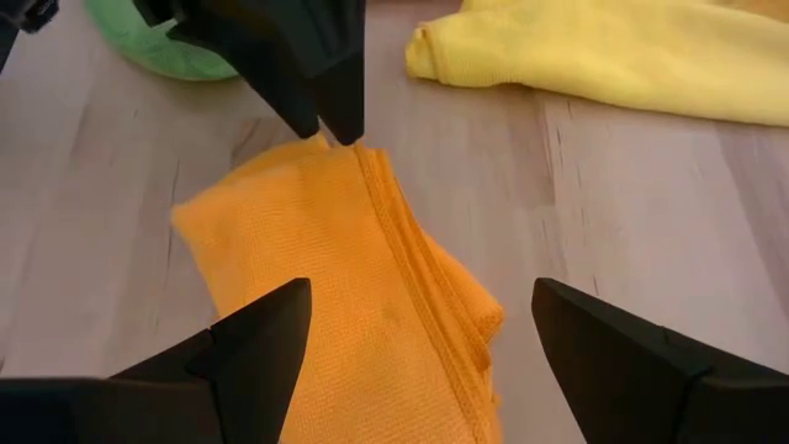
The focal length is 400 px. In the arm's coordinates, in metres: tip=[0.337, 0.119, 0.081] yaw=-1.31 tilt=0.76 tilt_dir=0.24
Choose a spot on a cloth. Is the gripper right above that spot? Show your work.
Cloth: at (305, 216)
Going straight down, the gripper lands at: (413, 329)
Error right in the image ≈ -0.050 m
Error up in the image ≈ 0.051 m
Image right, in the arm's axes = (cos(yaw), sin(yaw)) = (cos(-1.31), sin(-1.31)) = (0.258, -0.966)
Image up, in the arm's axes = (-sin(yaw), cos(yaw)) = (0.966, 0.258)
Move = error right × image right + error up × image up = -0.050 × (0.258, -0.966) + 0.051 × (0.966, 0.258) = (0.036, 0.061) m
New position = tip + move = (0.337, 0.119) + (0.036, 0.061) = (0.373, 0.180) m
Distance to move = √(0.036² + 0.061²) = 0.071 m
Lined up (within 0.02 m)? 0.071 ≥ 0.02, so no
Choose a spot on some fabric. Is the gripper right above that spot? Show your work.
Fabric: at (179, 61)
Going straight down, the gripper lands at: (413, 329)
Error right in the image ≈ -0.136 m
Error up in the image ≈ 0.157 m
Image right, in the arm's axes = (cos(yaw), sin(yaw)) = (cos(-1.31), sin(-1.31)) = (0.258, -0.966)
Image up, in the arm's axes = (-sin(yaw), cos(yaw)) = (0.966, 0.258)
Move = error right × image right + error up × image up = -0.136 × (0.258, -0.966) + 0.157 × (0.966, 0.258) = (0.117, 0.172) m
New position = tip + move = (0.337, 0.119) + (0.117, 0.172) = (0.454, 0.291) m
Distance to move = √(0.117² + 0.172²) = 0.208 m
Lined up (within 0.02 m)? 0.208 ≥ 0.02, so no
